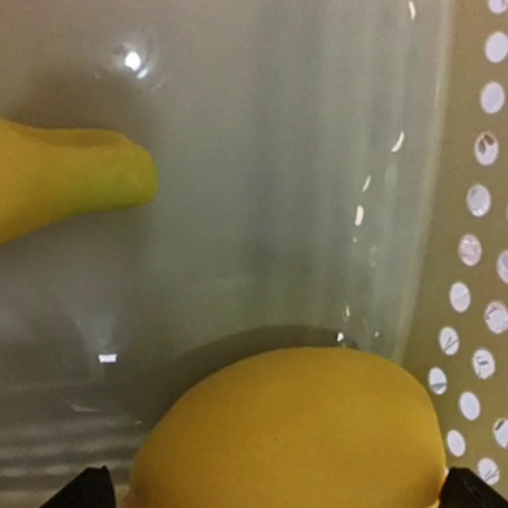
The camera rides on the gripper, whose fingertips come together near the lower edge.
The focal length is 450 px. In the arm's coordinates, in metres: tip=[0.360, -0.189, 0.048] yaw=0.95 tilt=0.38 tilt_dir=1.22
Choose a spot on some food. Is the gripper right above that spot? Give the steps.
Food: at (295, 461)
Spot straight below the gripper: (276, 495)
Offset right in the picture ≈ 0.003 m
Offset up in the picture ≈ 0.013 m
Picture right, in the arm's axes = (cos(yaw), sin(yaw)) = (cos(0.95), sin(0.95)) = (0.582, 0.813)
Picture up, in the arm's axes = (-sin(yaw), cos(yaw)) = (-0.813, 0.582)
Move = offset right × picture right + offset up × picture up = 0.003 × (0.582, 0.813) + 0.013 × (-0.813, 0.582) = (-0.009, 0.010) m
Target = tip + move = (0.360, -0.189) + (-0.009, 0.010) = (0.351, -0.179) m
Distance to move = √((-0.009)² + 0.010²) = 0.013 m
Lined up (within 0.02 m)? 0.013 < 0.02, so yes
